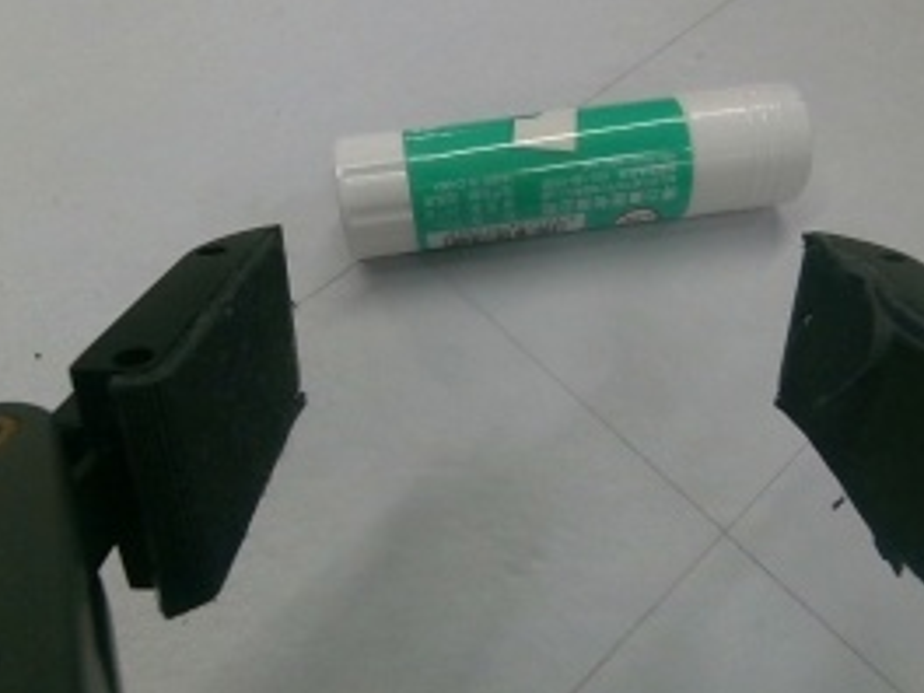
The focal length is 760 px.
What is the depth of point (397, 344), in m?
0.158
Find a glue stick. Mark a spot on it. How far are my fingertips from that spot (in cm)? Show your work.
Where the fingertips would meet: pixel (523, 321), depth ≈ 10.8 cm
Glue stick: pixel (698, 152), depth ≈ 15.3 cm
Forward = object depth - fingertip depth = 15.3 - 10.8 = 4.5 cm
Right of the fingertips ≈ 3.7 cm
Down from the fingertips ≈ -3.6 cm
Total distance = √(forward² + right² + down²) = √(4.5² + 3.7² + (-3.6)²) = 6.8 cm
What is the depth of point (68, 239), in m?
0.172
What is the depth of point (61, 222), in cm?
17.4
